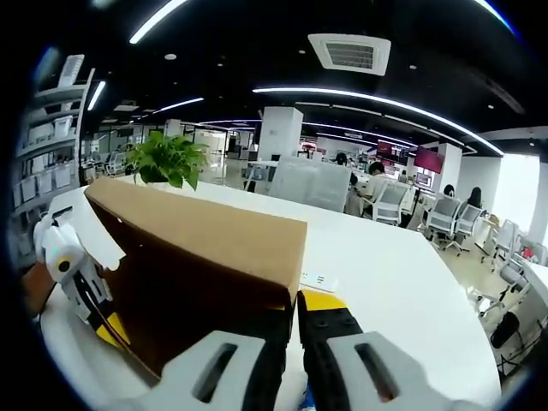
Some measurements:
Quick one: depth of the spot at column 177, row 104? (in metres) approx. 4.151 m
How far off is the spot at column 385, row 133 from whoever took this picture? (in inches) approx. 190.3 in
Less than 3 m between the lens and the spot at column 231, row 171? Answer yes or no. no
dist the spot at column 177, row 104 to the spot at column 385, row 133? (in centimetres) approx. 666.0 cm
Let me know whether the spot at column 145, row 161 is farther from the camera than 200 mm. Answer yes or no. yes
